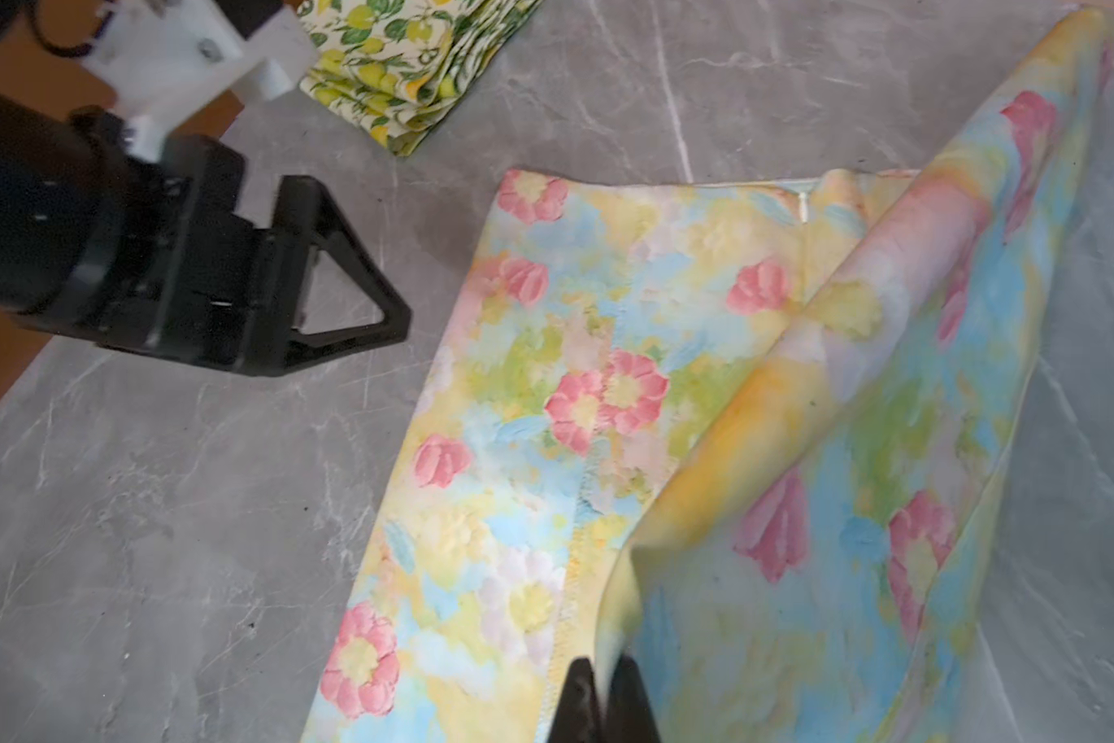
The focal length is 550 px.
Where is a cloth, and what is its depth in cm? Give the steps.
Pixel: (673, 373)
Edge pixels: (426, 383), (996, 513)
Apparent size = sqrt((996 - 426)^2 + (513 - 383)^2) = 585 px
Actual size ≈ 29.6 cm
Depth = focal length * actual size / apparent size = 550 * 29.6 / 585 = 27.8 cm
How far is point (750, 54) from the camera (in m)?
0.360
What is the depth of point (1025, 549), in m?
0.236
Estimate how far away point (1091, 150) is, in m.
0.288
